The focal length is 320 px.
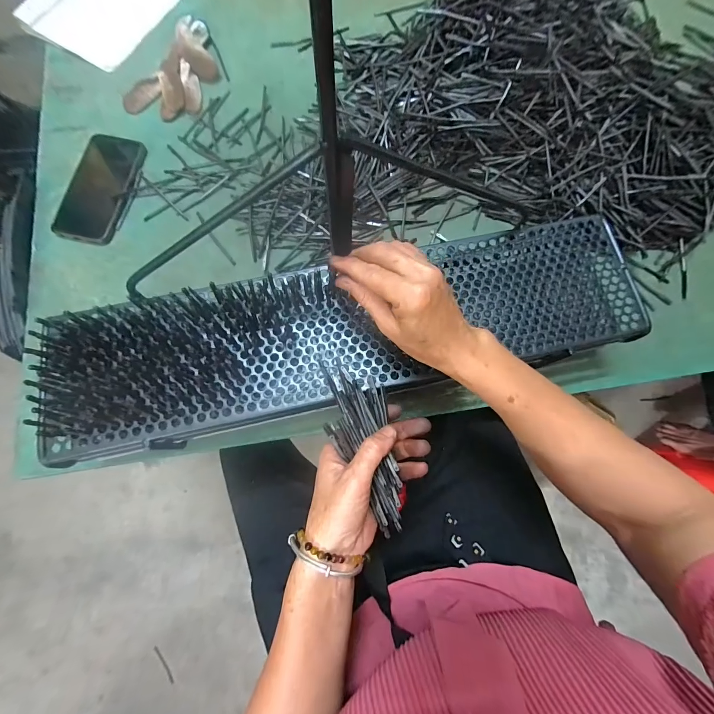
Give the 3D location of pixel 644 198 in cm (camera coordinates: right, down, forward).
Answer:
(38.6, -21.2, 43.2)

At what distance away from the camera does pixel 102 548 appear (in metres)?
0.878

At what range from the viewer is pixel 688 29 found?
564 millimetres

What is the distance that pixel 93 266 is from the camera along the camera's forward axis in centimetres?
42.4

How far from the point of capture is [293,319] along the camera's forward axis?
1.081 ft

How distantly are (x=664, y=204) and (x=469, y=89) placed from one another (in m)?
0.308

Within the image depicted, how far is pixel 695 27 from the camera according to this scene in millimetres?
566

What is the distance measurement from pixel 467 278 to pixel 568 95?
32.2 cm

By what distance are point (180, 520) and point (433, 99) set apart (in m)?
1.146

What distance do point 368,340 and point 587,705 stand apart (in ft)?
0.936

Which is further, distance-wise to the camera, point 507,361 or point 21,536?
point 21,536

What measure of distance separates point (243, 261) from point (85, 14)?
50.4 cm

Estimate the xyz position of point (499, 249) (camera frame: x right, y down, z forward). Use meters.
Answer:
(0.155, -0.117, 0.352)

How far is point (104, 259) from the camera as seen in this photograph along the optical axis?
0.429 meters

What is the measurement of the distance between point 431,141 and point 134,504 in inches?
44.62

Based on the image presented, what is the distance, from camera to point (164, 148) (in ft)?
1.547

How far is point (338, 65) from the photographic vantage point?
508 millimetres

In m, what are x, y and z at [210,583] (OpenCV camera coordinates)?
(-0.411, 0.635, 0.900)

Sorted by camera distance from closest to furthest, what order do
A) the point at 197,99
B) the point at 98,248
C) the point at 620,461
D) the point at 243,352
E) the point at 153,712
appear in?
1. the point at 620,461
2. the point at 243,352
3. the point at 98,248
4. the point at 197,99
5. the point at 153,712

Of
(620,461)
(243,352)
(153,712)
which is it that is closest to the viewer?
(620,461)

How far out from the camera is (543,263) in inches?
13.80

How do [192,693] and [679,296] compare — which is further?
[192,693]

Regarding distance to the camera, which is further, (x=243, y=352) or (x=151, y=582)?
(x=151, y=582)
